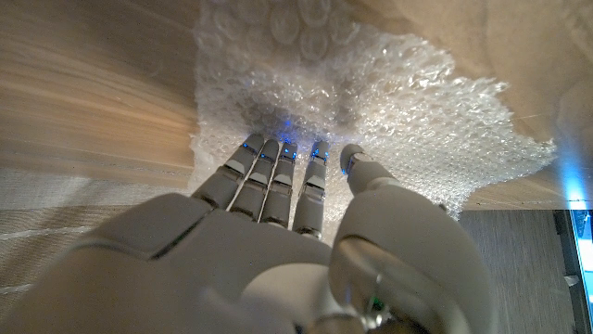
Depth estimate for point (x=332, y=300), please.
~5.4 centimetres

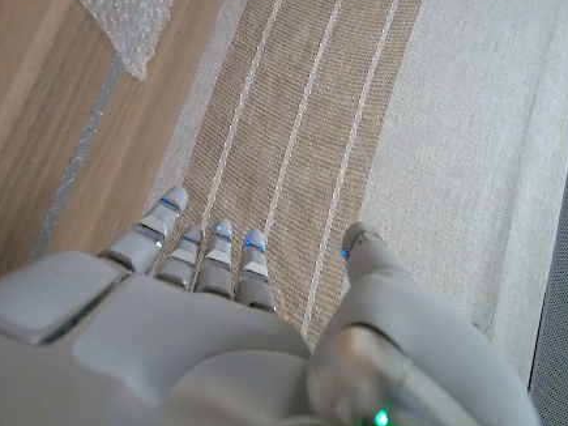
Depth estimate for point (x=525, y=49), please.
~72.0 centimetres

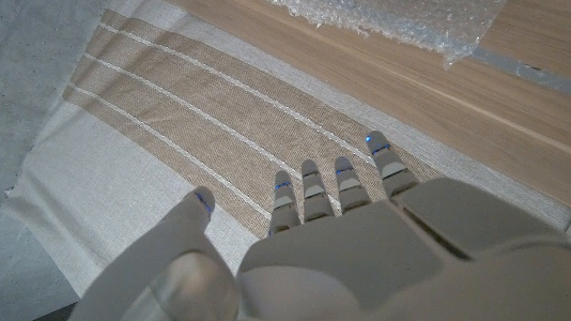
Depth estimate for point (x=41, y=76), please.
~74.4 centimetres

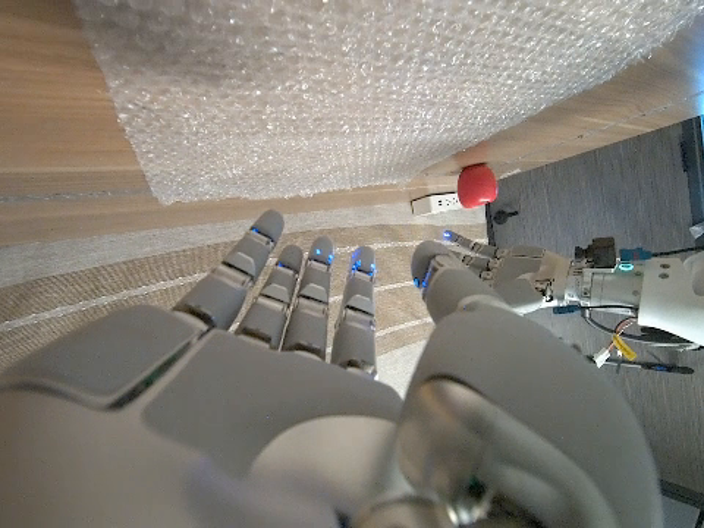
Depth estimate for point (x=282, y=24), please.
~15.9 centimetres

